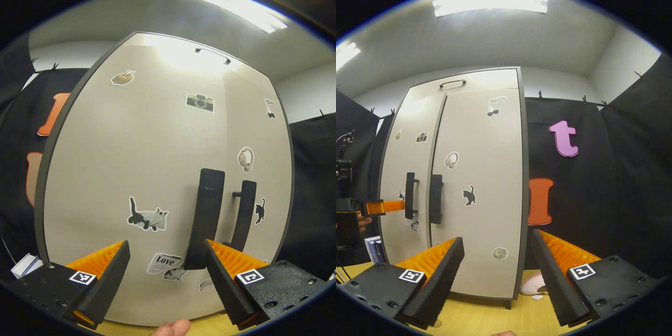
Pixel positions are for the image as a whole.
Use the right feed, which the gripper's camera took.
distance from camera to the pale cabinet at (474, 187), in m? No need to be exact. 0.41 metres.
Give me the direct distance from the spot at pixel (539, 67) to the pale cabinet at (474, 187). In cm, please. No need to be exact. 235 centimetres.
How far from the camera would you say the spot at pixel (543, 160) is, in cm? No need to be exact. 93 centimetres.
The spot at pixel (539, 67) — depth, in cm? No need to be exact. 176 centimetres.
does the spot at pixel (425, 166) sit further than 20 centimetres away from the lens Yes.
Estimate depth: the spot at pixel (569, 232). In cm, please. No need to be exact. 81 centimetres.
